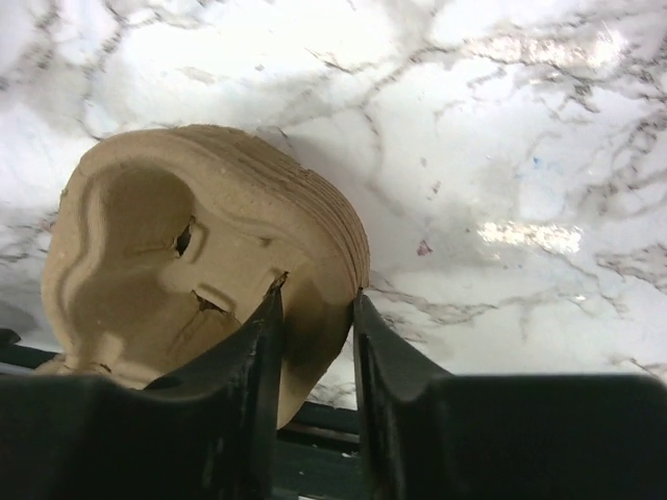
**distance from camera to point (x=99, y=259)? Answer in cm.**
Somewhere near 14.9 centimeters.

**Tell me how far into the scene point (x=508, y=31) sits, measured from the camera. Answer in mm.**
About 168 millimeters.

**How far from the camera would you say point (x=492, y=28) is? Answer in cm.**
Its depth is about 16.9 centimeters.

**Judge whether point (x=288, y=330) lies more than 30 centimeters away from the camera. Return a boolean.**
False

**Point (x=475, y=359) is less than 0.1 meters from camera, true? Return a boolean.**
False

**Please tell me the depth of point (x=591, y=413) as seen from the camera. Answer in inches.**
Roughly 1.3 inches from the viewpoint.

